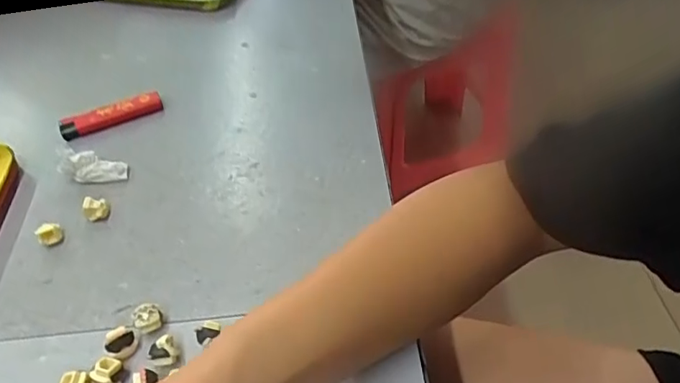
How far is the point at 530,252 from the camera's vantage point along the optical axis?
0.33 meters

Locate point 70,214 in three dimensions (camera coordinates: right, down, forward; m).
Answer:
(-0.186, 0.016, 0.382)

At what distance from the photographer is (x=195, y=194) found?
38.7 cm

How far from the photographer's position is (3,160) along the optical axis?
0.40 meters

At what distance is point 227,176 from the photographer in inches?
15.58

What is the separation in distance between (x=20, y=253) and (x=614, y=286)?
1.372ft

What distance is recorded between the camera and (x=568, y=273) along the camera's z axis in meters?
0.41

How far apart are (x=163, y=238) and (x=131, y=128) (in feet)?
0.36

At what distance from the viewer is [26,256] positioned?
0.36 metres

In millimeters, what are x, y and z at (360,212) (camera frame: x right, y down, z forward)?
(14, 14, 368)

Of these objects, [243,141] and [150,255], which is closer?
[150,255]

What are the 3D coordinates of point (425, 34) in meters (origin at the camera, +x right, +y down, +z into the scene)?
(0.126, -0.231, 0.818)

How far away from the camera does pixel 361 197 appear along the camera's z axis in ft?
1.24

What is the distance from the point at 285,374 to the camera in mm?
232

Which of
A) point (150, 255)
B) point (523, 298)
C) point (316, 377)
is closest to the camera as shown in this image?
point (316, 377)

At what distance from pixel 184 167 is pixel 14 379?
0.554 ft

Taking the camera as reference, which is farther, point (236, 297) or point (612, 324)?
point (612, 324)

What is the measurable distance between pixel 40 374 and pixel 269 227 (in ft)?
0.51

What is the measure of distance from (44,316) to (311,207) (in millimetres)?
175

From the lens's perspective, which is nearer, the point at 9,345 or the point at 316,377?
the point at 316,377

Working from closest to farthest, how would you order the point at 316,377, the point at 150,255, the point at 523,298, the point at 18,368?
the point at 316,377 < the point at 18,368 < the point at 150,255 < the point at 523,298

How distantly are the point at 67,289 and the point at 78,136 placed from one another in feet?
0.45

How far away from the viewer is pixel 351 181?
386 mm
